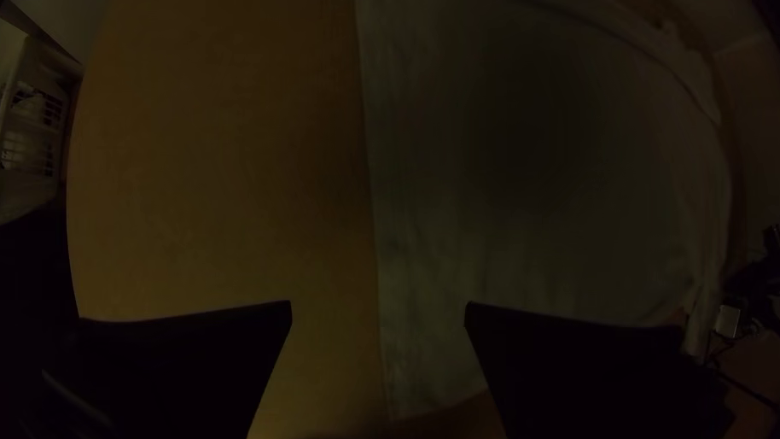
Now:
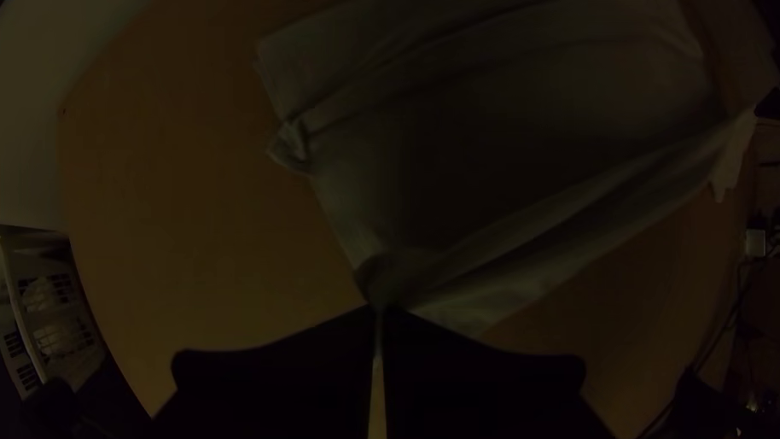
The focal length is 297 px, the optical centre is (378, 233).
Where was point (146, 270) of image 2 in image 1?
[165, 38]
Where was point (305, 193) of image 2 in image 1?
[347, 13]
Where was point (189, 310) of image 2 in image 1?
[181, 73]
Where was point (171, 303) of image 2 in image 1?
[169, 66]
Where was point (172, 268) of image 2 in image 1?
[192, 38]
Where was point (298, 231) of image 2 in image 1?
[325, 33]
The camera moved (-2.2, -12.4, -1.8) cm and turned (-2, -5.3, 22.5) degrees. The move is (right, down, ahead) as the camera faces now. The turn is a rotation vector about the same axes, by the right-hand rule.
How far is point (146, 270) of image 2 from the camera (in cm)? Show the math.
Same point in image 1: (165, 38)
Lens distortion: too large to triangulate
Depth by eye ≈ 19.0 cm
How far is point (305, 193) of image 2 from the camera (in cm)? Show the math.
Same point in image 1: (347, 13)
Lens distortion: too large to triangulate
Depth by eye ≈ 18.9 cm
